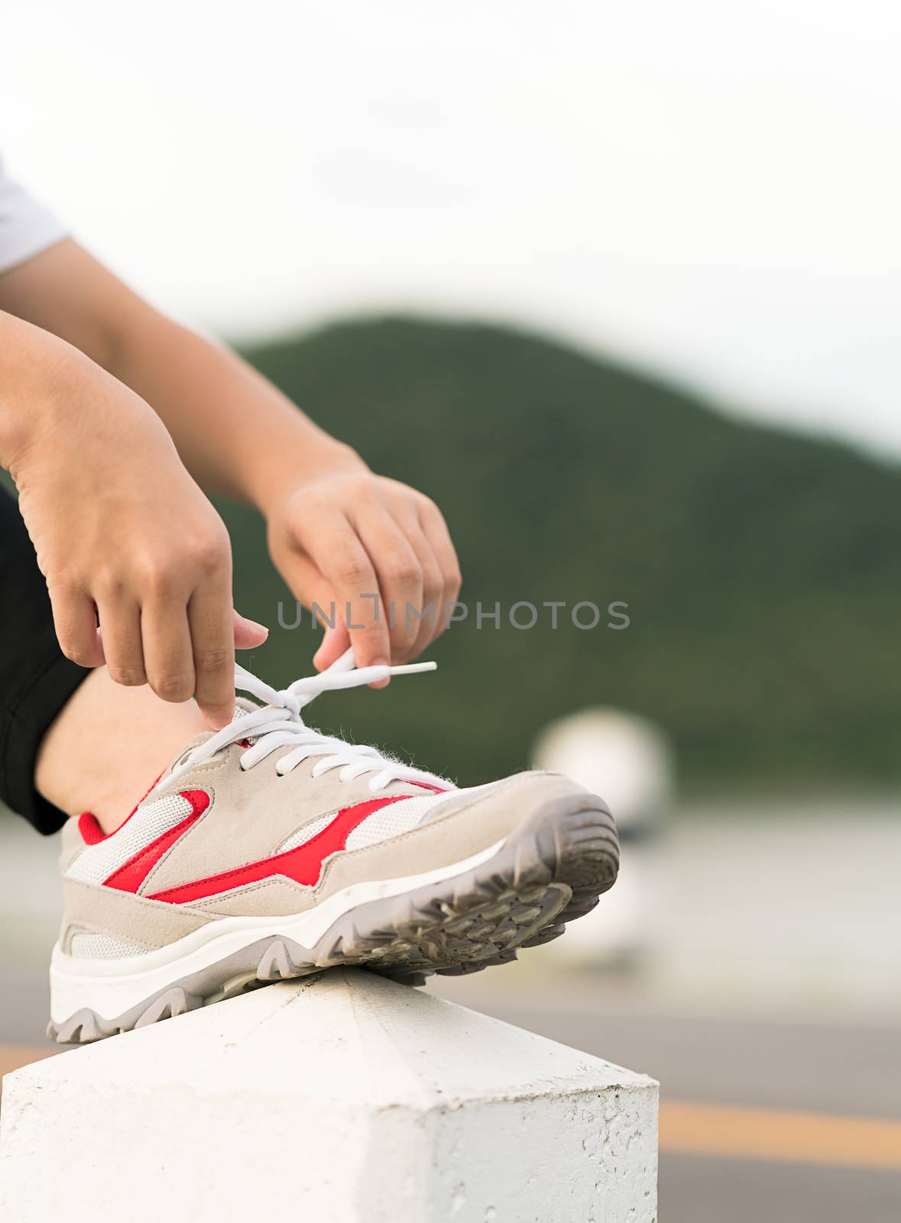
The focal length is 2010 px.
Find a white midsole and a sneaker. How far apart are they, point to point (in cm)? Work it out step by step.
White midsole: pixel (212, 945), depth ~ 93.5 cm
Sneaker: pixel (313, 867), depth ~ 90.4 cm
Gap in the image plane ~ 6.4 cm
Depth gap = 93.5 - 90.4 = 3.1 cm
Straight-line distance = sqrt(gap in the image plane**2 + depth gap**2) = sqrt(6.4**2 + 3.1**2) = 7.1 cm
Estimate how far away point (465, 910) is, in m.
0.845
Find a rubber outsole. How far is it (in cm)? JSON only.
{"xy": [419, 920], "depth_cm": 85.6}
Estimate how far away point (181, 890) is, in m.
0.946
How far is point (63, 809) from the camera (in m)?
1.002
